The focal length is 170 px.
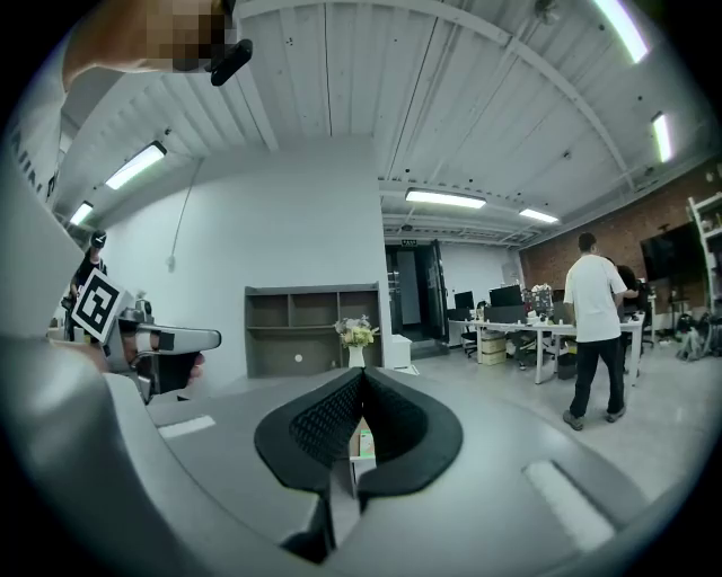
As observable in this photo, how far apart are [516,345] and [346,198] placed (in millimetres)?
3077

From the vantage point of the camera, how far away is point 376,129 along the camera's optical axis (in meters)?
1.390

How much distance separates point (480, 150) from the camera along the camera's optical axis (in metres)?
1.520

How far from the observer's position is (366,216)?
1.268m

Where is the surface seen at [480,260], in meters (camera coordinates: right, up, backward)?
(3.245, 0.685, -4.163)

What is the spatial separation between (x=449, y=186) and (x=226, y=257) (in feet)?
9.824

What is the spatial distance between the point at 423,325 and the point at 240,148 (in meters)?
4.659

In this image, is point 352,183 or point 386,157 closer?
point 352,183

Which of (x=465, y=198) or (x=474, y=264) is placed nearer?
(x=465, y=198)

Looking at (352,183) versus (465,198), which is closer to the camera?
(352,183)

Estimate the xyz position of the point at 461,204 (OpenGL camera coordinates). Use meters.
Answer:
(1.361, 1.117, -2.023)

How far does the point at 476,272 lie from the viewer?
13.462 ft

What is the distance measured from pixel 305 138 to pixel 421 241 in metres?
3.145

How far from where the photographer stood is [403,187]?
221.1cm

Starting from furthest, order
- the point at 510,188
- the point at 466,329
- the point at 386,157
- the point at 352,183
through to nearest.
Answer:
the point at 466,329 → the point at 510,188 → the point at 386,157 → the point at 352,183

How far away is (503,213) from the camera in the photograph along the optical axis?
9.294 ft

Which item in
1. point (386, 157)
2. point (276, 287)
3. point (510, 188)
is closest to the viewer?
point (276, 287)

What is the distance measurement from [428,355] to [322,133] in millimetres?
4257

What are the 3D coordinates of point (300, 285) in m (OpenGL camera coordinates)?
(-0.431, -0.001, -1.137)

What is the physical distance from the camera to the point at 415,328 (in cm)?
401.5

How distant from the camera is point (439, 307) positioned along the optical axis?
3559mm

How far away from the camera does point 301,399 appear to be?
2.33 inches

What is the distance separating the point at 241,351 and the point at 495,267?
5.733 m
